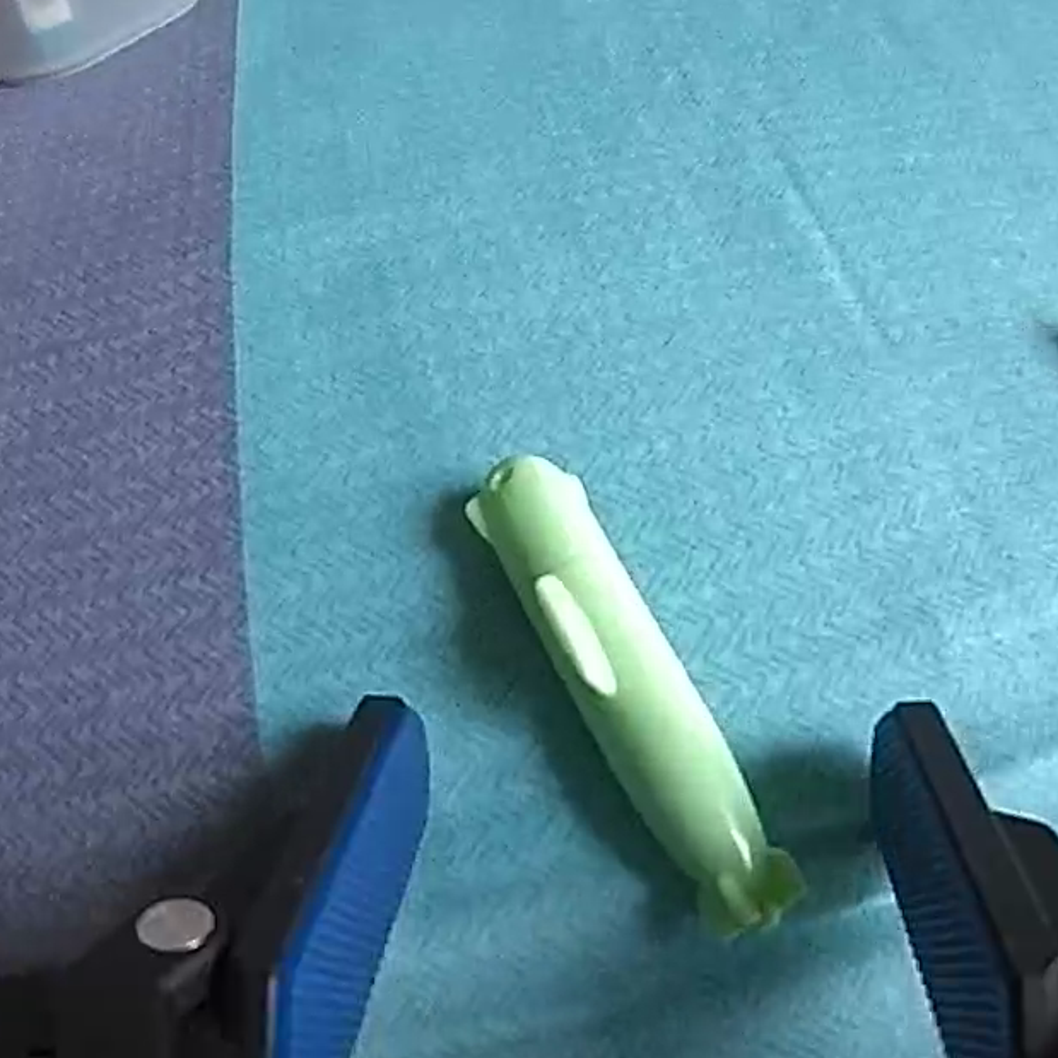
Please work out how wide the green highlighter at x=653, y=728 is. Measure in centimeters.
1.3 centimeters.

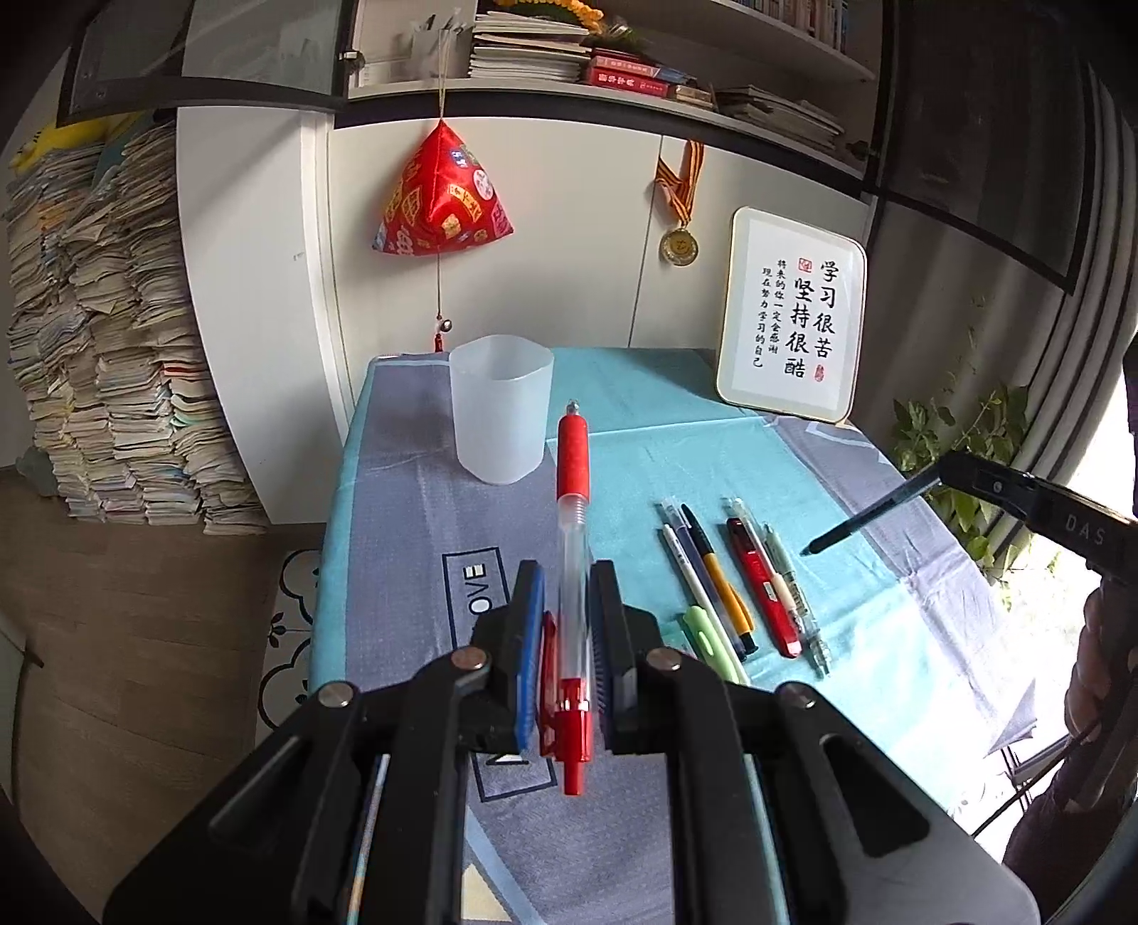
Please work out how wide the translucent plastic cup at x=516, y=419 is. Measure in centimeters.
7.1 centimeters.

